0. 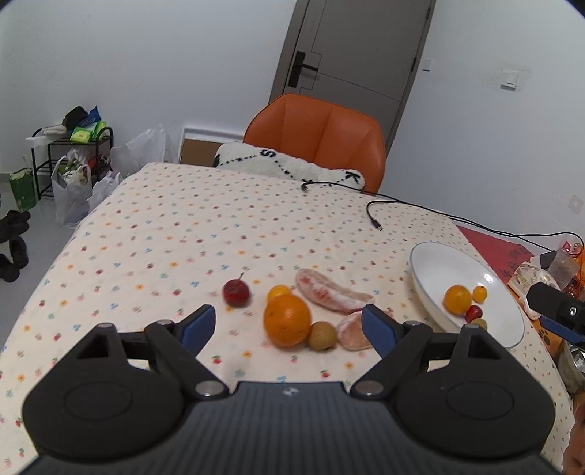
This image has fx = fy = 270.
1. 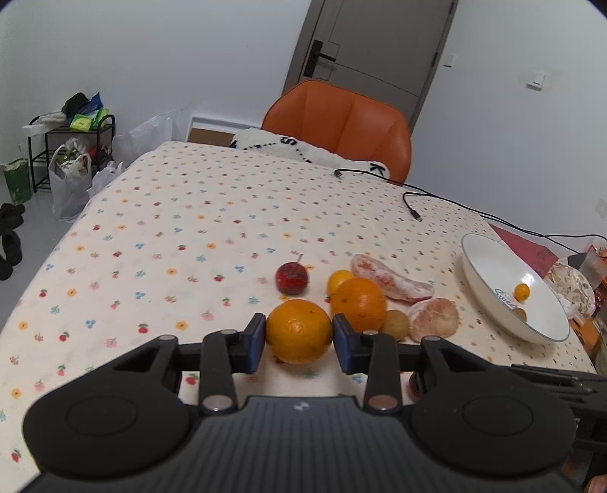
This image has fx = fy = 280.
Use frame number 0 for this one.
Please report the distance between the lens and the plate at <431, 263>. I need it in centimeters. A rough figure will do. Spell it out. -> Thirty-six centimetres.
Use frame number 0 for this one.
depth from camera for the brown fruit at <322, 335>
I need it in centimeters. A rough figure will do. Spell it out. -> Twenty-two centimetres.
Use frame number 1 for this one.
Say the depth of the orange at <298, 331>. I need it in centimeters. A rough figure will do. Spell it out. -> Fourteen centimetres.
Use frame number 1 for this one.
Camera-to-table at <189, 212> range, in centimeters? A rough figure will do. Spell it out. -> Twenty-seven centimetres.
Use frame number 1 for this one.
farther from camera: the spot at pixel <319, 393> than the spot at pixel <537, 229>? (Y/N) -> N.
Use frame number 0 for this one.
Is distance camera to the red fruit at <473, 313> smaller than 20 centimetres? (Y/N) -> N.
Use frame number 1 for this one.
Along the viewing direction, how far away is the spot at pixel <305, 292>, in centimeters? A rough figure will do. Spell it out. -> Twenty-two centimetres.
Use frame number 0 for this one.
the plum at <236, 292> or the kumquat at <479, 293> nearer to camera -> The plum.
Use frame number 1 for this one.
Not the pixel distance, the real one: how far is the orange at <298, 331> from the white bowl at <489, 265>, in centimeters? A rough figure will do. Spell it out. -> Thirty-five centimetres.
